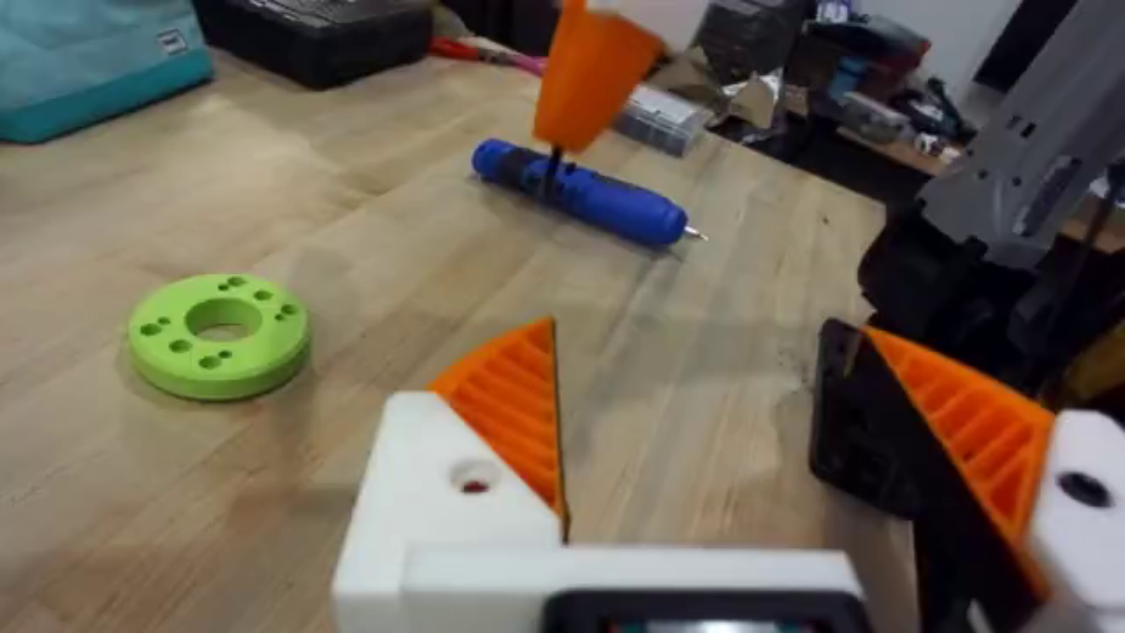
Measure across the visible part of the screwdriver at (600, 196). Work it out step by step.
Physical size: about 23.6 cm
Edge pixels: (478, 146), (704, 240)
Apparent size = sqrt((704 - 478)^2 + (240 - 146)^2) = 245 px
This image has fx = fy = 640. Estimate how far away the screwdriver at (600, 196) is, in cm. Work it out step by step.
Distance from the camera = focal length * physical size / apparent size = 640 * 23.6 / 245 = 61.6 cm
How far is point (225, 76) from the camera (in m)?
0.633
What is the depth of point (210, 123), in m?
0.553
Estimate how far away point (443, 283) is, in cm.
46.3
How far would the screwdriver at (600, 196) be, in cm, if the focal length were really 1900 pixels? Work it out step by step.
Distance from the camera = focal length * physical size / apparent size = 1900 * 23.6 / 245 = 183.0 cm
